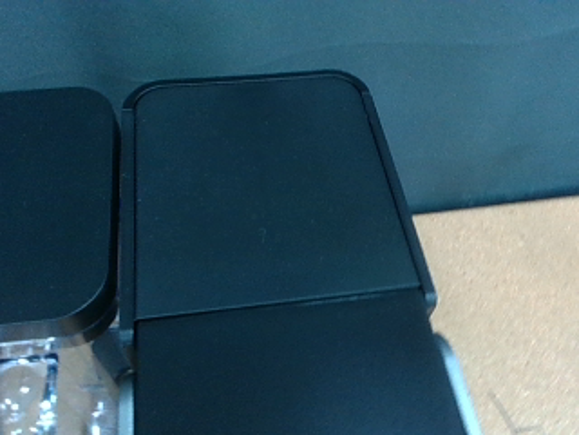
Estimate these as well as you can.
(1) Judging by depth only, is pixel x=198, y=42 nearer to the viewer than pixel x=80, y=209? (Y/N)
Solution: N.
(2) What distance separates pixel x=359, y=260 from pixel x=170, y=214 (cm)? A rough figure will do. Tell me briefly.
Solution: About 8cm, straight-line.
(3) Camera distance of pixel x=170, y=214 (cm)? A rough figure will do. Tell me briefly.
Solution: Somewhere near 23cm.
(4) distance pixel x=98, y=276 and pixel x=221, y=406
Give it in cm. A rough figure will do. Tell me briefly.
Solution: My estimate is 7cm.
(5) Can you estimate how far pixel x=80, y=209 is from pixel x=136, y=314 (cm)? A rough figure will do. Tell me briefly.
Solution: Looks like 5cm.
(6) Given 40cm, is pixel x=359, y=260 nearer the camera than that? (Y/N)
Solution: Y.
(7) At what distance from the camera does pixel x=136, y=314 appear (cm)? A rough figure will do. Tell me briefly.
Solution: That's 20cm.
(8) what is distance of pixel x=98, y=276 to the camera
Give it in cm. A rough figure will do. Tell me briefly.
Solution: I'd estimate 21cm.
